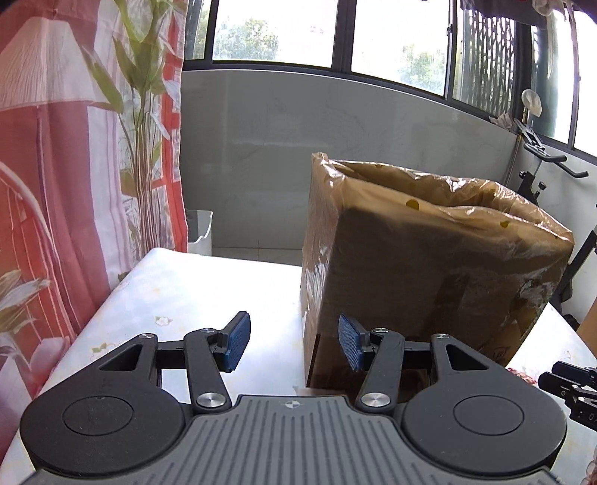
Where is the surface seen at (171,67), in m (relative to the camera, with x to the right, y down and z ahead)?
(-0.297, -0.454, 0.525)

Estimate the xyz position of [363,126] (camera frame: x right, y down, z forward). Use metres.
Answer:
(0.375, -0.671, 1.344)

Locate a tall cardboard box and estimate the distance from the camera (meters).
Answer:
[422,269], 0.201 meters

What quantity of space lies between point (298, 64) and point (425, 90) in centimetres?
80.8

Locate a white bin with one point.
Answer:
(200, 231)

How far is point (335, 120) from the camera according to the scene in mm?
1317

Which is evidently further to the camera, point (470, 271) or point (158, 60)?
point (158, 60)

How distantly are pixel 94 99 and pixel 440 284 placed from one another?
511 millimetres

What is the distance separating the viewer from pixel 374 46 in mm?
1248

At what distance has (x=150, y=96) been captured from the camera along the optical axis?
1.526 feet

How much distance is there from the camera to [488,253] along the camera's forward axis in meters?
0.191

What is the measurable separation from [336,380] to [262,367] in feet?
0.303

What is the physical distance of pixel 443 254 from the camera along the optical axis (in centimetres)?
19.3

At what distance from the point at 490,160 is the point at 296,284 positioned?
71.66 inches

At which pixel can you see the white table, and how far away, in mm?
(179,287), 431 mm

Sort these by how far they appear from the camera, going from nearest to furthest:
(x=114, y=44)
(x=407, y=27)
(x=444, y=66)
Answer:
1. (x=114, y=44)
2. (x=407, y=27)
3. (x=444, y=66)

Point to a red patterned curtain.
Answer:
(56, 168)

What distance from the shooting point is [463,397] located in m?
0.054

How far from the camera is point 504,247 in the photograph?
187 millimetres

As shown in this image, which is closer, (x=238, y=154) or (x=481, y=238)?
(x=481, y=238)

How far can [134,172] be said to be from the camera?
1.580 ft
